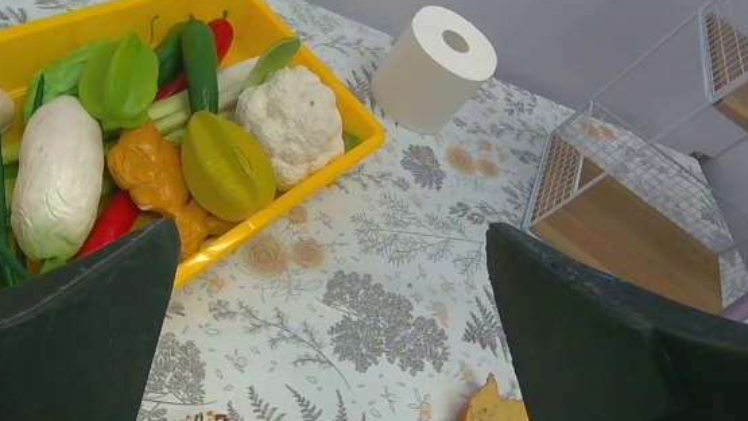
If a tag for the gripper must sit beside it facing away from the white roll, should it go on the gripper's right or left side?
left
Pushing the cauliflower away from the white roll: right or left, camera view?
left
